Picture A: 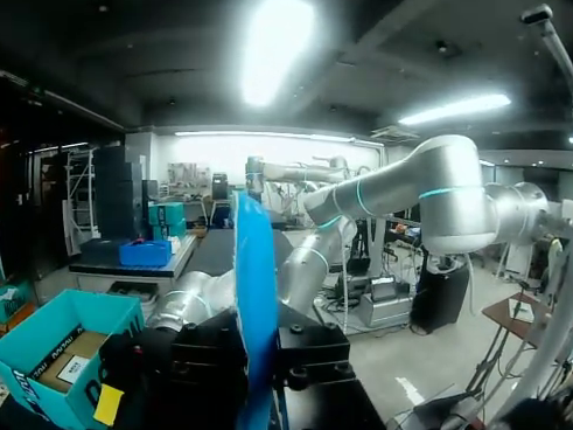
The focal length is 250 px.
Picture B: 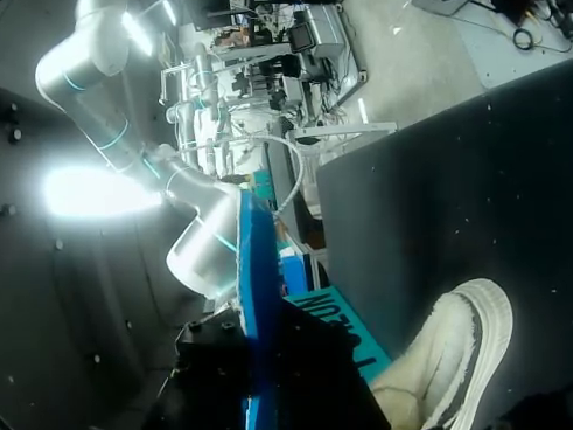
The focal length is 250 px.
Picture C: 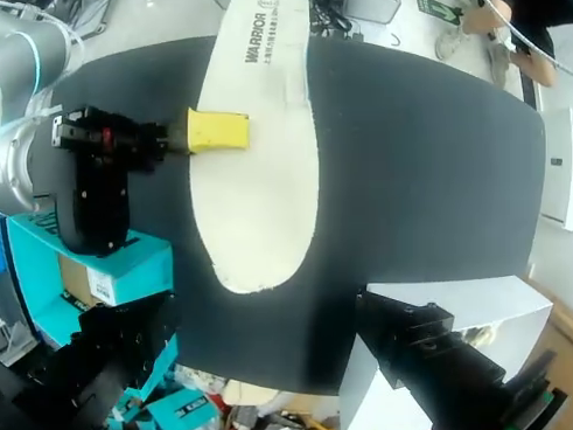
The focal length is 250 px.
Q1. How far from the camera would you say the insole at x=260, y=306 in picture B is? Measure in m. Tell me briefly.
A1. The camera is 0.09 m from the insole at x=260, y=306 in picture B.

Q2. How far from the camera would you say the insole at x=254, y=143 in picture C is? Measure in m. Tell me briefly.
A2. Depth: 0.15 m.

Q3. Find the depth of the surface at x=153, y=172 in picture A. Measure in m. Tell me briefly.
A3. 5.02 m from the camera.

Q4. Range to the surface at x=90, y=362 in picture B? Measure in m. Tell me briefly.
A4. Around 1.60 m.

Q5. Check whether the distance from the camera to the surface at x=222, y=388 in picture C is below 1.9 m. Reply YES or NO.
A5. YES

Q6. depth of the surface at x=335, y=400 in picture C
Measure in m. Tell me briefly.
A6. 1.34 m.

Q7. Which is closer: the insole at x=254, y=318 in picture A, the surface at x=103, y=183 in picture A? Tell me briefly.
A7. The insole at x=254, y=318 in picture A is closer to the camera.

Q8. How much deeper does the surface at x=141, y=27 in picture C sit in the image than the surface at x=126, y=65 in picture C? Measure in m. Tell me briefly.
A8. Depth difference is 0.62 m.

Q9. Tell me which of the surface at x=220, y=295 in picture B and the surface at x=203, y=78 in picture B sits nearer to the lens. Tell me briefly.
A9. That's the surface at x=220, y=295 in picture B.

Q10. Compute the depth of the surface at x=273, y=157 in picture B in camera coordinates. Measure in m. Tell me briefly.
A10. Roughly 1.83 m from the viewpoint.

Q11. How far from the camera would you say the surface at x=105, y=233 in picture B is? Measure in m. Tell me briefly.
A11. Approximately 2.57 m.

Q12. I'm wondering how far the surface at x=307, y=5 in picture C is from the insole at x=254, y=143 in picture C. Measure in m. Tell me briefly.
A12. Roughly 0.13 m.

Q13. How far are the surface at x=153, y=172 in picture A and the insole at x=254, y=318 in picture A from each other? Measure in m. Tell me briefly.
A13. Around 5.88 m, point to point.

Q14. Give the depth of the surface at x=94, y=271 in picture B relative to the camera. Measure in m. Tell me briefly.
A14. Roughly 2.06 m from the viewpoint.

